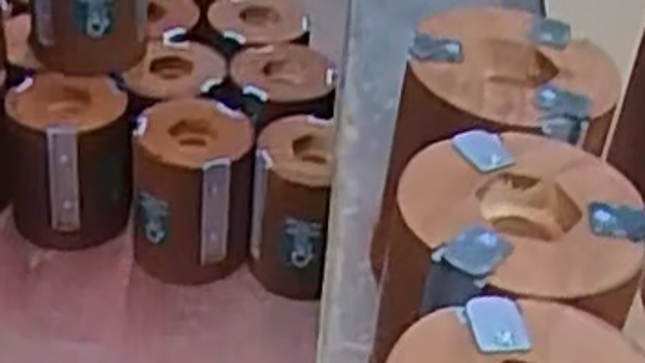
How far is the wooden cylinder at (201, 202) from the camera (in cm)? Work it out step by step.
Opposite edges: (193, 96), (193, 285)
Real span ~ 13.0 cm
Span in the image = 285 - 96 = 189 px
Focal length ~ 1160 px
Depth = focal length * real span / span in the image = 1160 * 13.0 / 189 = 79.8 cm
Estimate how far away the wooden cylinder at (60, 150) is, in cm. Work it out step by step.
Opposite edges: (67, 74), (67, 250)
Real span ~ 12.3 cm
Span in the image = 250 - 74 = 176 px
Depth = focal length * real span / span in the image = 1160 * 12.3 / 176 = 81.1 cm
